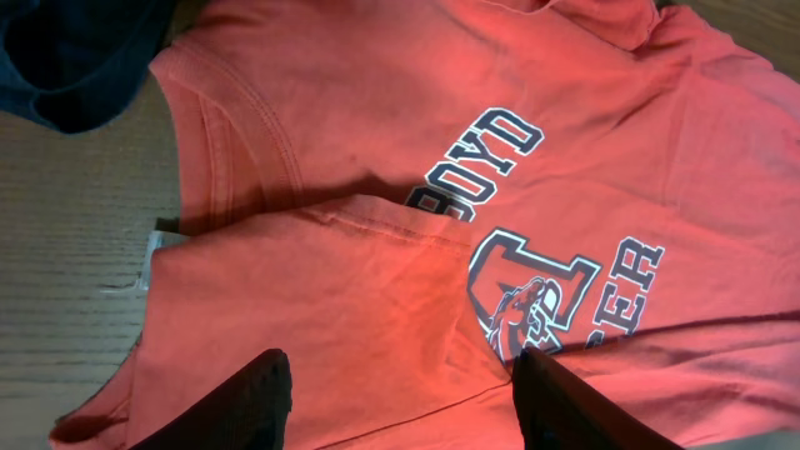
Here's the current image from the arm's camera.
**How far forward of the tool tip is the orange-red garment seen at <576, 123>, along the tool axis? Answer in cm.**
Approx. 20 cm.

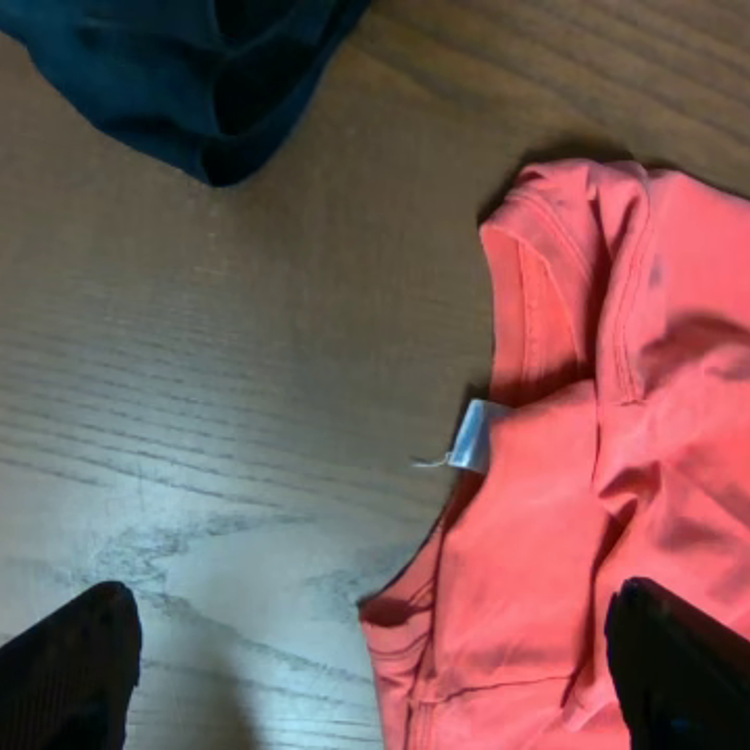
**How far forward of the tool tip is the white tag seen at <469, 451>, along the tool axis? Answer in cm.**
Approx. 18 cm.

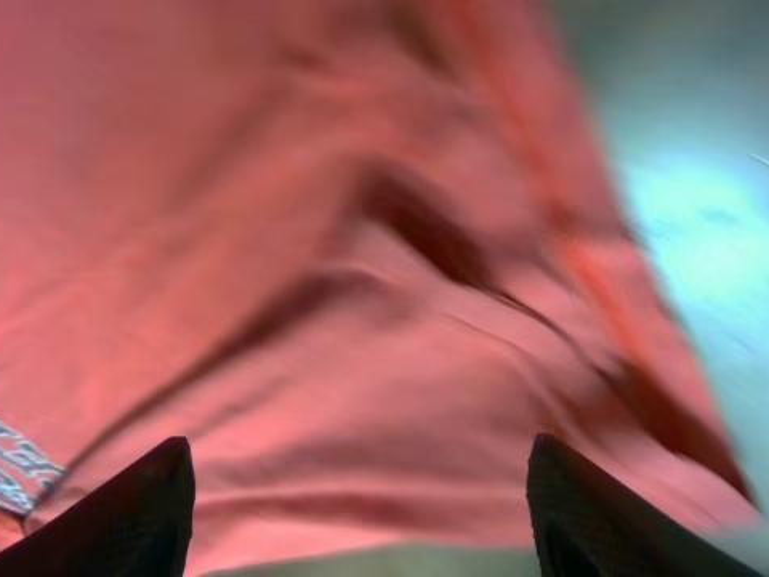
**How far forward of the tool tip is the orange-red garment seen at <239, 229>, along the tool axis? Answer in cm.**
Approx. 8 cm.

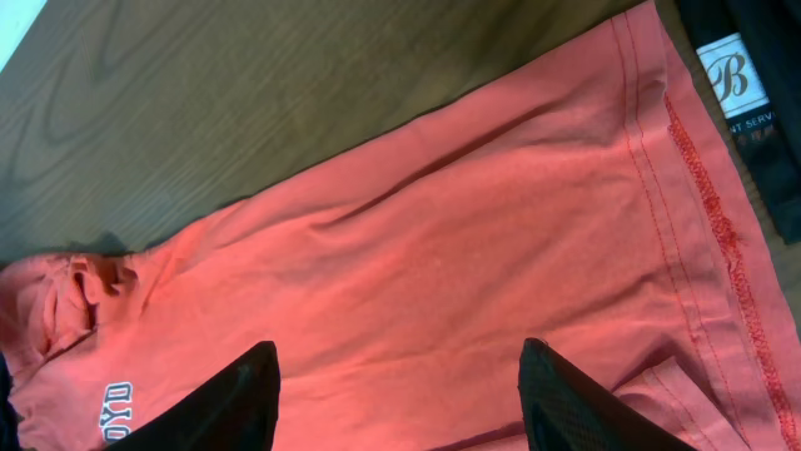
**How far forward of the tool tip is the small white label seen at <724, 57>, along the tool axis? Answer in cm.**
Approx. 13 cm.

